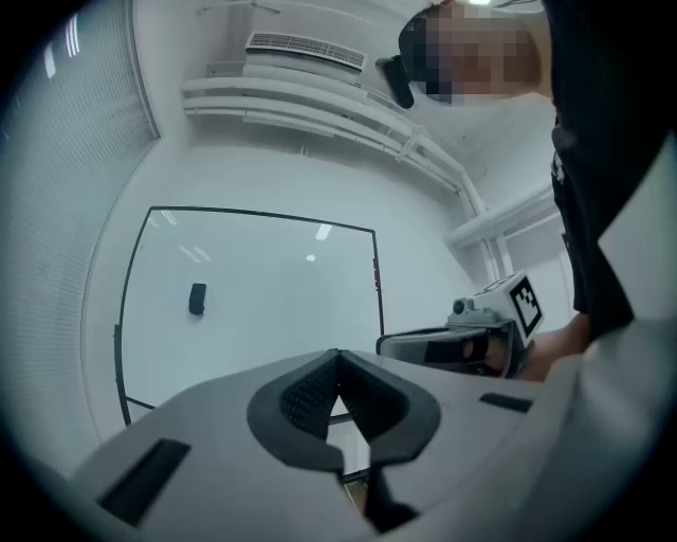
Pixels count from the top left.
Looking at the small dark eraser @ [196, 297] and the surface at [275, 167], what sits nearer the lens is the small dark eraser @ [196, 297].
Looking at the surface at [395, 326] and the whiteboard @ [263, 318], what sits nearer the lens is the whiteboard @ [263, 318].
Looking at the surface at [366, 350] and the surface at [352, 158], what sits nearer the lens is the surface at [366, 350].
